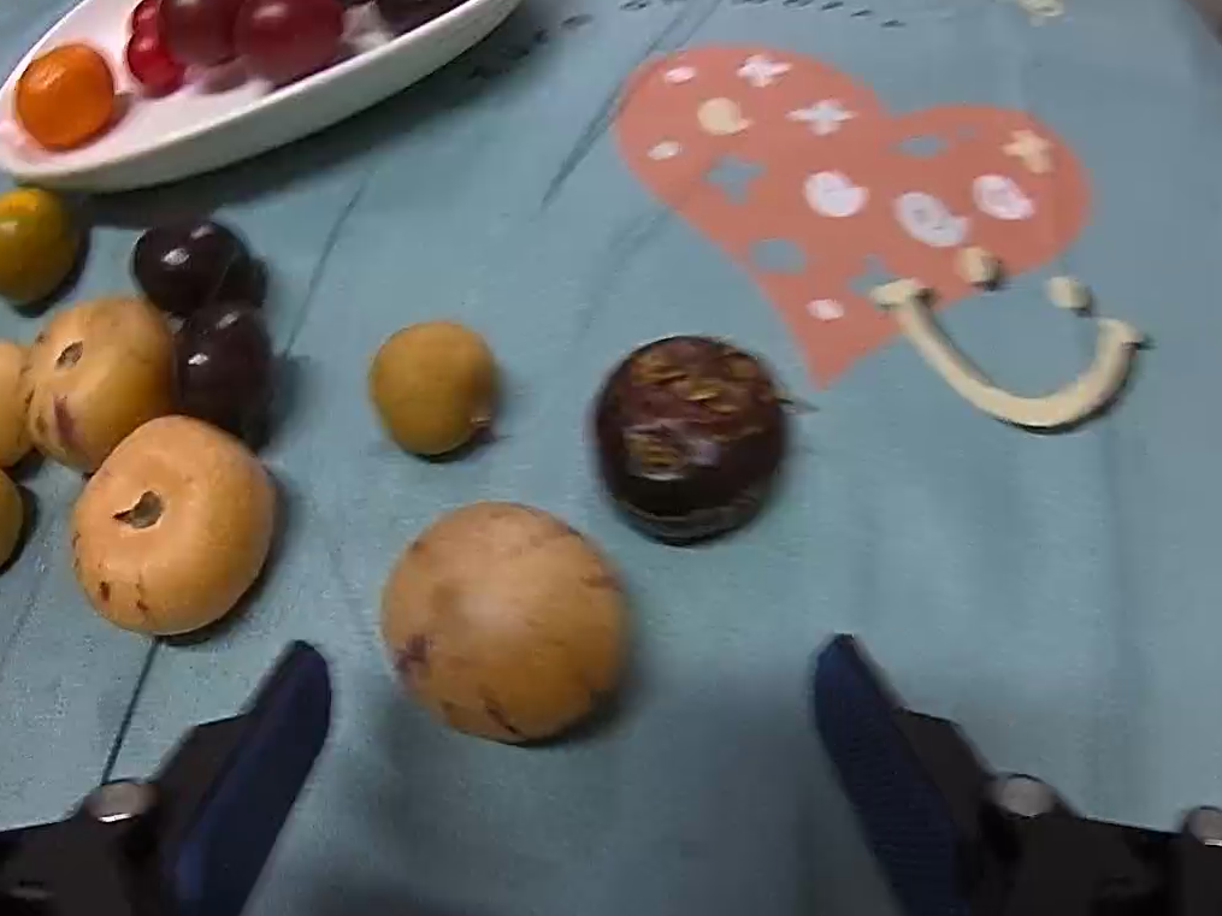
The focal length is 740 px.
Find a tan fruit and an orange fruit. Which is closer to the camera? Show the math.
Tan fruit: pixel (507, 625), depth ≈ 10.8 cm
Orange fruit: pixel (65, 93), depth ≈ 20.7 cm
Depths: 10.8 < 20.7
Closer: tan fruit
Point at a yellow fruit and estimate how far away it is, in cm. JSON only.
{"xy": [25, 240], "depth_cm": 17.7}
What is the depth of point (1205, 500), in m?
0.137
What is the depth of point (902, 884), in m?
0.071
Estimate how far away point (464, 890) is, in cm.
11.5
